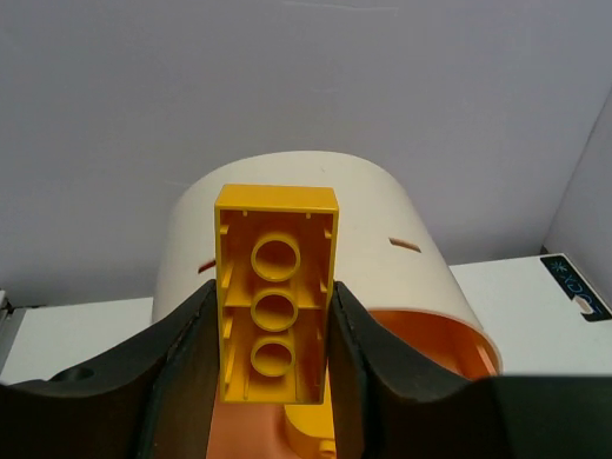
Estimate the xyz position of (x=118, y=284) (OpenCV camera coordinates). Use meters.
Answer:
(-0.247, 0.072, 0.597)

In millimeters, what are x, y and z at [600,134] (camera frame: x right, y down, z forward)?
(344, -110, 544)

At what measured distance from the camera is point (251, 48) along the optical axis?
17.20 inches

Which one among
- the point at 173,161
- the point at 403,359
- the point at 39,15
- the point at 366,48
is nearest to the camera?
the point at 403,359

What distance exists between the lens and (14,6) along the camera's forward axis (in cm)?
38.4

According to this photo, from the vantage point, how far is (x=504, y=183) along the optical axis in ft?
1.933

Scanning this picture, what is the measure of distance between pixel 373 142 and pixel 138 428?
1.588 feet

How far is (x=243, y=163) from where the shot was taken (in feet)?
1.136

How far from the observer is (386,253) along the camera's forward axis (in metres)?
0.263

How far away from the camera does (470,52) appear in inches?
18.61

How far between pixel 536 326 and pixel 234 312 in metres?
0.499

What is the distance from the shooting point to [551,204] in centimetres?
62.6

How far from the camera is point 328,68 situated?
46.0 centimetres

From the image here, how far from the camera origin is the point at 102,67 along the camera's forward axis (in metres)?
0.426

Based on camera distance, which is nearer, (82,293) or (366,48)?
(366,48)

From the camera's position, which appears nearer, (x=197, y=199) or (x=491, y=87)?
(x=197, y=199)

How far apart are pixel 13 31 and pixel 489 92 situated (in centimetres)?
46.6

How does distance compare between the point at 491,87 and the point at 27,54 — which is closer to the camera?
the point at 27,54

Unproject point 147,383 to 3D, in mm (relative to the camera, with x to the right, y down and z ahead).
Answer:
(-25, 24, 72)

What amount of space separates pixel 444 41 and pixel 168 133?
0.960 ft

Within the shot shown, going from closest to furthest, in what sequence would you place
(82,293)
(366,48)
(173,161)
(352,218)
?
(352,218)
(366,48)
(173,161)
(82,293)

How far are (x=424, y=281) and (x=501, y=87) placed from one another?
34.2cm

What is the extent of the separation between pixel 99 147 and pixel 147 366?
1.481ft
